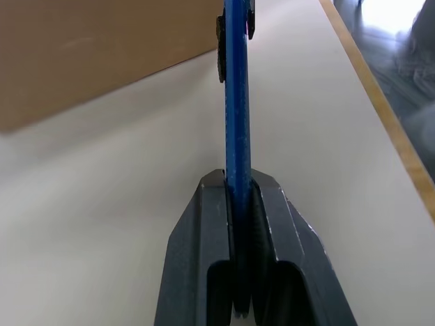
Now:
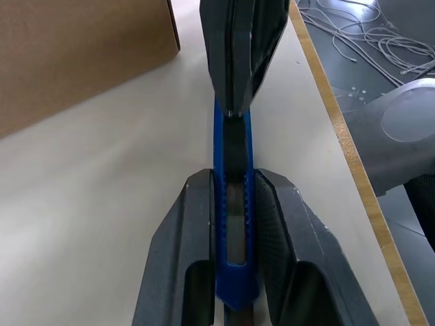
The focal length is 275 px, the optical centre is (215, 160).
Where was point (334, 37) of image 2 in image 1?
hidden
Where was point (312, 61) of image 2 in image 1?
[352, 59]
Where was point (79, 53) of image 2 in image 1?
[149, 37]
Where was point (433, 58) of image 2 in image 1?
out of view
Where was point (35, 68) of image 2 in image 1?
[113, 47]
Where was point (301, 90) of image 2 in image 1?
[341, 81]
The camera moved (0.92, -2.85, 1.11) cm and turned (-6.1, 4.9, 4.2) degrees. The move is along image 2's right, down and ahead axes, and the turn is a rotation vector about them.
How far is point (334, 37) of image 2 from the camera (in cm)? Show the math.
Match in image 1: hidden, so can't triangulate
Estimated depth ≈ 103.2 cm
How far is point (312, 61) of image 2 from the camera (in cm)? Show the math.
Match in image 1: (352, 59)
Lens distortion: small
Corrected for the turn = (352, 59) rotated by (6.1, -4.9, -4.2) degrees = (321, 20)
Parallax in y = 20 − 61 = -41 px
Pixels from centre = 20 − 160 = -140 px
Depth = (focal length × move down − pixels from centre × move ahead) ÷ parallax = (275 × (-2.85) − (-140) × 1.11) ÷ (-41) = (-783.75 − (-155.4)) ÷ (-41) = -628.35 ÷ (-41) = 15.3 cm
